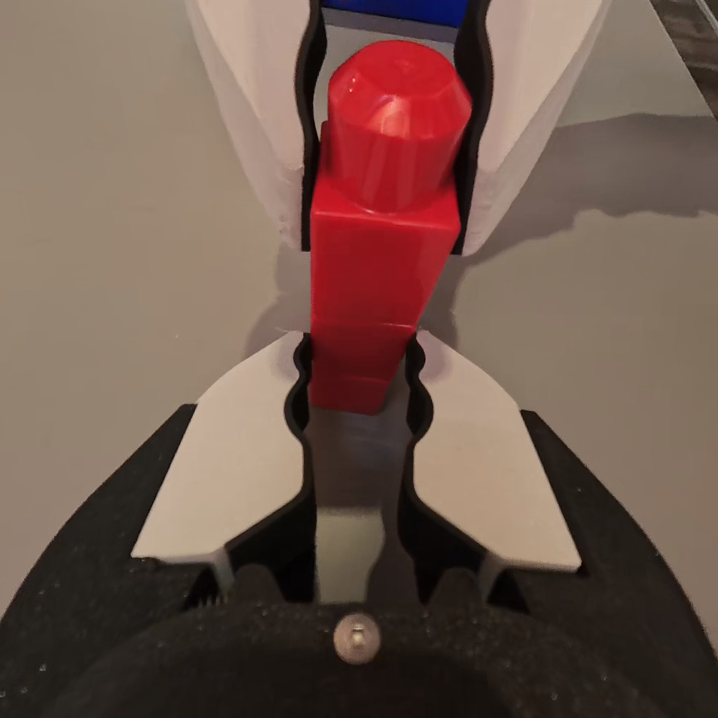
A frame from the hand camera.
**Question:** From the camera, how far is the point at <383, 197> in centimetres? Roughly is fine.
**Answer:** 8 cm

**Question:** From the camera, how far is the point at <413, 309> in centimetres? Roughly is fine.
**Answer:** 11 cm

**Question:** From the camera, how far is the point at <474, 133> in centimetres? Roughly is fine.
**Answer:** 8 cm

**Question:** From the camera, how far is the point at <519, 234> in centimetres? Roughly is fine.
**Answer:** 24 cm

**Question:** From the camera, how far is the point at <540, 536> in centimetres? Roughly is fine.
**Answer:** 7 cm

**Question:** From the camera, how far is the point at <386, 303> in centimetres? Roughly is fine.
**Answer:** 11 cm

**Question:** So how far away from us is the point at <277, 528> in this picture in centimetres? Roughly is fine.
**Answer:** 7 cm

